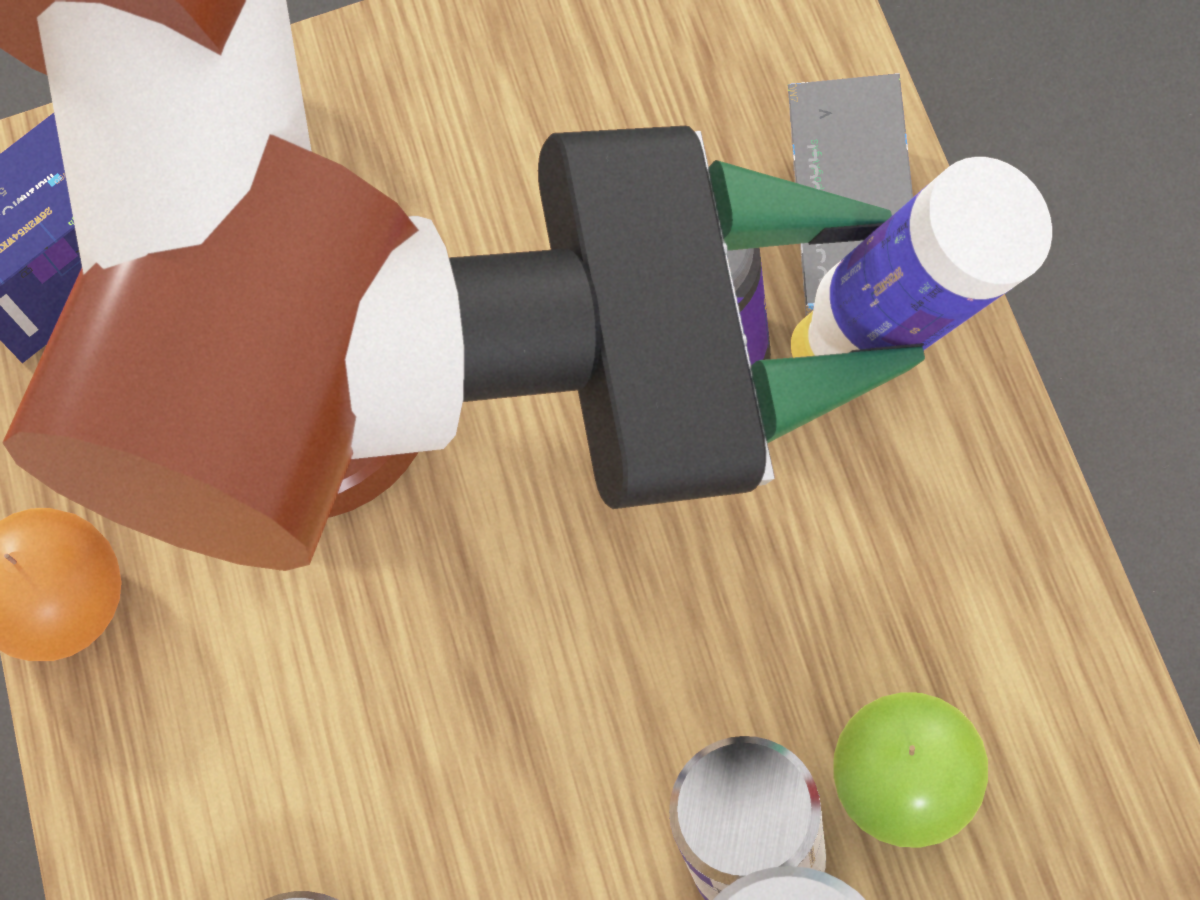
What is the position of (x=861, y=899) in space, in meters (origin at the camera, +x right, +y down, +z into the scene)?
(0.083, 0.142, 0.630)

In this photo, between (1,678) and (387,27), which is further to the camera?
(1,678)

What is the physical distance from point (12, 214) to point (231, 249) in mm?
524

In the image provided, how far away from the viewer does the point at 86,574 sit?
3.320ft

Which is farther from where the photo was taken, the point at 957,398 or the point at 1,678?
the point at 1,678

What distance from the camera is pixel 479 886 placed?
3.240 feet

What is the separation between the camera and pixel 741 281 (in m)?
0.950

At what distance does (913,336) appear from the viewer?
28.10 inches

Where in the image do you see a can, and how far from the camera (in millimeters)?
(745, 812), 862 millimeters

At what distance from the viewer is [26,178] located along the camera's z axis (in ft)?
3.576

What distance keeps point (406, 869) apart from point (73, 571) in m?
0.226

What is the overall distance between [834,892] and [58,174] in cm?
65.8

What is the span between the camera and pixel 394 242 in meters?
0.638

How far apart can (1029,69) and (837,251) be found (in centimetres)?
95.0

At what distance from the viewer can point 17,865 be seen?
5.603ft

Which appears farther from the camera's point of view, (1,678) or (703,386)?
(1,678)

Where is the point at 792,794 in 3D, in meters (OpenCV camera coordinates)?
(0.083, 0.149, 0.863)

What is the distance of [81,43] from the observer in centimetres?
60.7
